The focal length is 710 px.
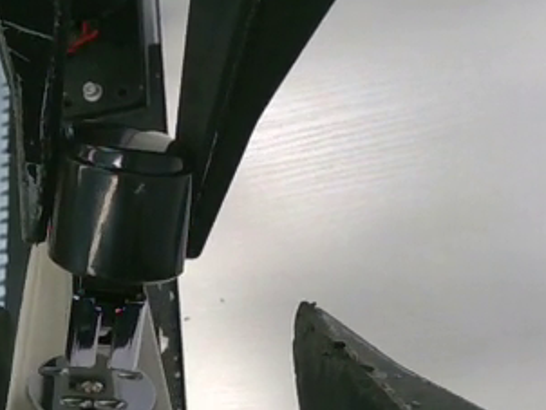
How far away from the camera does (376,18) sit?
0.47m

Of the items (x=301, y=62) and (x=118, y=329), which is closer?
(x=118, y=329)

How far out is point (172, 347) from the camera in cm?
41.8

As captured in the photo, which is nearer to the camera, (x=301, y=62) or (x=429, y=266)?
(x=429, y=266)

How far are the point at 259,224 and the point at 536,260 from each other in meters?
0.15

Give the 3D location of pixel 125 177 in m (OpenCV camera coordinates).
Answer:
(-0.027, -0.005, 0.127)

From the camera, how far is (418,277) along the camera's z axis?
1.348 ft

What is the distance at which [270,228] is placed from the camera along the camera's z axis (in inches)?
17.13

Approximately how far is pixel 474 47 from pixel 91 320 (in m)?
0.37

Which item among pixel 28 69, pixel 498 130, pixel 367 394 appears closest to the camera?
pixel 367 394

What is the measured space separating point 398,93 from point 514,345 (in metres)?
0.16

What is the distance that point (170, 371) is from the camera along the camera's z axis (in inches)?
16.28

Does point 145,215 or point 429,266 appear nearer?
point 145,215

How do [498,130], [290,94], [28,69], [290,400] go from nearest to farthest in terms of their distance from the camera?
[28,69] → [290,400] → [498,130] → [290,94]

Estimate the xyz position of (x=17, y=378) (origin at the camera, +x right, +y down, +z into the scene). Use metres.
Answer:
(-0.055, 0.038, 0.147)

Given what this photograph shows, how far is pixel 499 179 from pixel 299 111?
126 millimetres

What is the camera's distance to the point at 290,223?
434mm

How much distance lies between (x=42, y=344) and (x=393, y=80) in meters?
0.35

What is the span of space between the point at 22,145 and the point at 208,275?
303 millimetres

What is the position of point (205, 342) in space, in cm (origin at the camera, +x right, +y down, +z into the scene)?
(-4.1, 8.2, 41.7)

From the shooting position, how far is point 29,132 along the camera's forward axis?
131 millimetres

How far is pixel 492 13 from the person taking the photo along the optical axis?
460 mm

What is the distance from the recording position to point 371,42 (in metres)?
0.47
